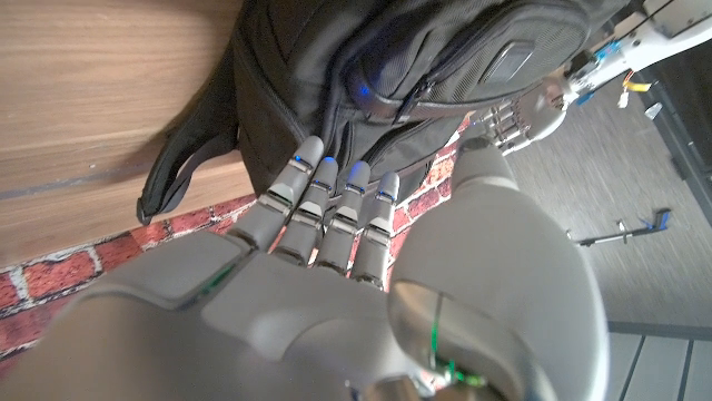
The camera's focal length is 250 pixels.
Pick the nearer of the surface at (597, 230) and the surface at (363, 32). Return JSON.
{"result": "surface at (363, 32)"}
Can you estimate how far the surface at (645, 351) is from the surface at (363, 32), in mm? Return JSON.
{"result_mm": 2419}
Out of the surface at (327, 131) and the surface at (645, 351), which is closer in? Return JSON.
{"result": "surface at (327, 131)"}
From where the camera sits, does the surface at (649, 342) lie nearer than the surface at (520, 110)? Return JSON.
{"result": false}
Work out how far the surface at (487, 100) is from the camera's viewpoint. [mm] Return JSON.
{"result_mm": 221}
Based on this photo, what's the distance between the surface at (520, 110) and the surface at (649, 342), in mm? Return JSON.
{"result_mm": 2083}
